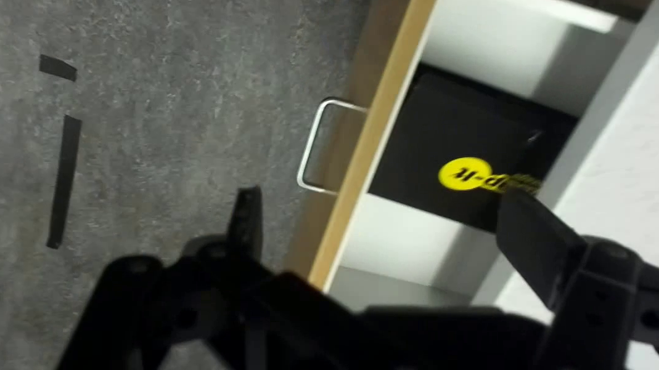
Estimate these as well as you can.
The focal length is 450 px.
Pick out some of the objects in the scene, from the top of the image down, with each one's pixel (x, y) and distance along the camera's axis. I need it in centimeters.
black tape strip: [47, 64], 123.9 cm
black tape strip: [72, 127], 132.1 cm
black box: [455, 143], 45.0 cm

